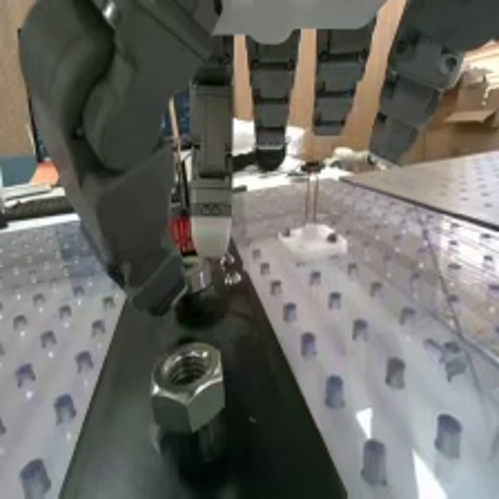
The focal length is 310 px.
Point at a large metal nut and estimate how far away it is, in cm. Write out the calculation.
Position in the image: (188, 393)
Endpoints: (152, 388), (223, 388)
Apparent span = 223 − 152 = 71 px
Actual span ≈ 1.8 cm
Distance = focal length × actual span ÷ apparent span = 310 × 1.8 ÷ 71 = 7.9 cm
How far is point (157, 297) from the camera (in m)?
0.100
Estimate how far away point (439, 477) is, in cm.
7.8
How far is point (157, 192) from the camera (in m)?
0.081
